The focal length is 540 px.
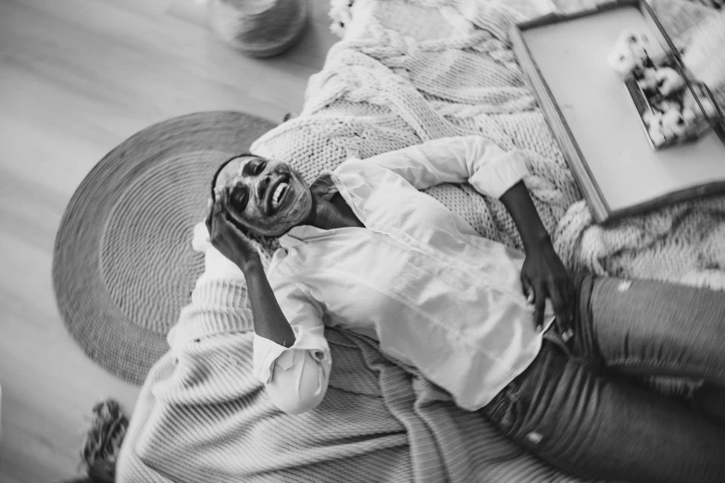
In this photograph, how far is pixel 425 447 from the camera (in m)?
0.93

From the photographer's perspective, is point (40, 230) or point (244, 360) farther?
point (40, 230)

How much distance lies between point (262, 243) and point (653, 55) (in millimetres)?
837

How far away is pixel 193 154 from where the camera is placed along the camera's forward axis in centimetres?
154

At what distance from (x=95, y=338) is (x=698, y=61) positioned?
1473 millimetres

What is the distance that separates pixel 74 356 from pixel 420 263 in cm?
98

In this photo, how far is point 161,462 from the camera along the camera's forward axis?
3.23ft

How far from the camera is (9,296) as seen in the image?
1.45 meters

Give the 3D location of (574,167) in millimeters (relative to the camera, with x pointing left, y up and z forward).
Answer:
(-409, 142, 1049)

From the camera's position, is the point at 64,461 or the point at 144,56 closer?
the point at 64,461

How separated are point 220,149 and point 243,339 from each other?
71cm

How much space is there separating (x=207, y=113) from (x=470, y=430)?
115 cm

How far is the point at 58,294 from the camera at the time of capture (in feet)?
4.68

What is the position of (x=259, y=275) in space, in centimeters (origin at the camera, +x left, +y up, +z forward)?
(18, -6, 95)

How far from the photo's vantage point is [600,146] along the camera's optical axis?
1.05 meters

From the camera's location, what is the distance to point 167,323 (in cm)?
140

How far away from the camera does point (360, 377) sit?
1020 millimetres

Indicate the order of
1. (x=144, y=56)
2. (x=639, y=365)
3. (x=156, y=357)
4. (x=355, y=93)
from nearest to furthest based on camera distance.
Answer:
(x=639, y=365) < (x=355, y=93) < (x=156, y=357) < (x=144, y=56)

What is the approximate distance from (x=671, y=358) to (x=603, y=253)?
8.7 inches

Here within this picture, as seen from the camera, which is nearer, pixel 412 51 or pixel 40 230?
pixel 412 51

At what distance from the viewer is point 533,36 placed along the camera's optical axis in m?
1.15

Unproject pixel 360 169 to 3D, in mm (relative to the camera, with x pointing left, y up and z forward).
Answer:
(3, 135, 1024)

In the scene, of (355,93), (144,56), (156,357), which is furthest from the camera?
(144,56)
